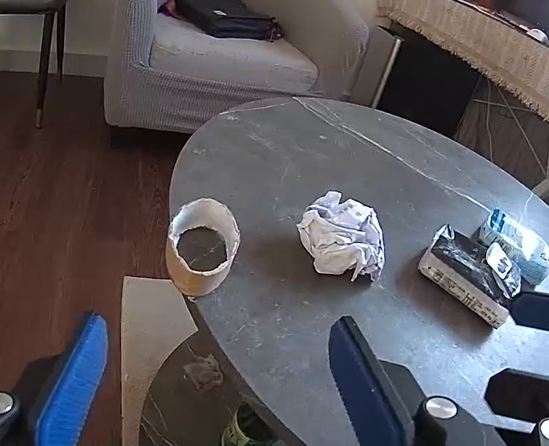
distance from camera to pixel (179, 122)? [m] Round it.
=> 1.15m
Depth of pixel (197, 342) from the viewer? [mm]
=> 632mm
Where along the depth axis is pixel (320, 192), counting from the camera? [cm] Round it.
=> 33cm
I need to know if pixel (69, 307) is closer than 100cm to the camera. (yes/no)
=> Yes
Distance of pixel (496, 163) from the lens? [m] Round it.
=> 1.61m
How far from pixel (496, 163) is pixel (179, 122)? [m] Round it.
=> 1.30m
